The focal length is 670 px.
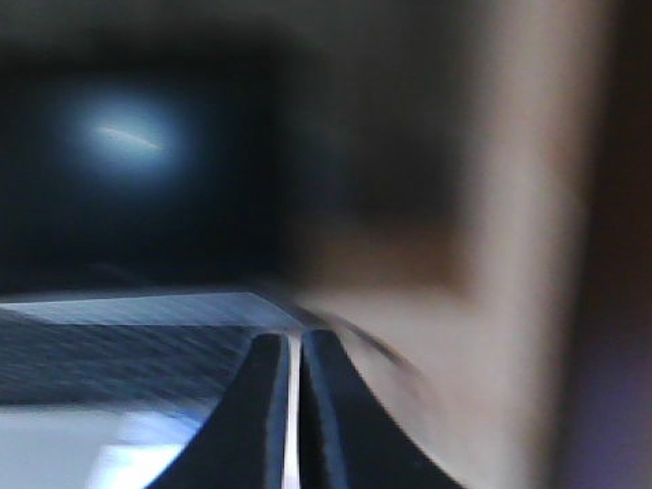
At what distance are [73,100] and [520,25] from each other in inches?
14.27

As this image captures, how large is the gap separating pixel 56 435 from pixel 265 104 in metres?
0.303

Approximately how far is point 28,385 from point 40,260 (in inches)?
5.65

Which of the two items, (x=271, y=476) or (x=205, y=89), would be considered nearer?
(x=271, y=476)

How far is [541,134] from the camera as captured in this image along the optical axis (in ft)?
1.377

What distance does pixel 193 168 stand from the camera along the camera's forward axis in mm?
560

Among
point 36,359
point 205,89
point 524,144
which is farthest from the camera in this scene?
point 205,89

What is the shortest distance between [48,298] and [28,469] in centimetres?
17.8

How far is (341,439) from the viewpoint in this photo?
3.24 inches

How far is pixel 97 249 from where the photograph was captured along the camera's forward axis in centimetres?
57.0

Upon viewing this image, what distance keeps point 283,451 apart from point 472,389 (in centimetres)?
39.8

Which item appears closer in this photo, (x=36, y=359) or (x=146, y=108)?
(x=36, y=359)

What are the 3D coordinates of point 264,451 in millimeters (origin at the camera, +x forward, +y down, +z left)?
(79, 24, 7)

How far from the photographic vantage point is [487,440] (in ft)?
1.496

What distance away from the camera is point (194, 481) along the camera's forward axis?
7.2cm

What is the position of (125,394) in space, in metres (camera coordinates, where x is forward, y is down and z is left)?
(0.449, 0.100, 0.133)

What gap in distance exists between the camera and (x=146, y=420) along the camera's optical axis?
0.429 metres

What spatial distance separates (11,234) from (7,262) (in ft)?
0.083

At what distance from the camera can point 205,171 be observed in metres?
0.559

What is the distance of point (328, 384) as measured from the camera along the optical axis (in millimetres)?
95

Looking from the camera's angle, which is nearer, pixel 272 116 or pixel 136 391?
pixel 136 391

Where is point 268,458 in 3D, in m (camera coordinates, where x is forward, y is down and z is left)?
(0.077, 0.024, 0.006)

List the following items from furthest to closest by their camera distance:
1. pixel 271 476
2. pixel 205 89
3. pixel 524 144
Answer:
1. pixel 205 89
2. pixel 524 144
3. pixel 271 476
